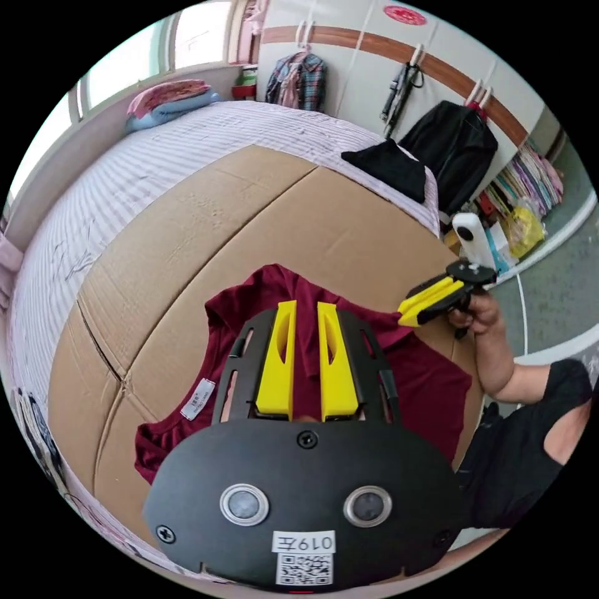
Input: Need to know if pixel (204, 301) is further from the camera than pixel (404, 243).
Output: No
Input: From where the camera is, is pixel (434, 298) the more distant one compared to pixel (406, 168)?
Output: No
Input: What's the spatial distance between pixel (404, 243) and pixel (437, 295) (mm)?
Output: 283
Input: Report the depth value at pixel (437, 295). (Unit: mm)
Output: 341
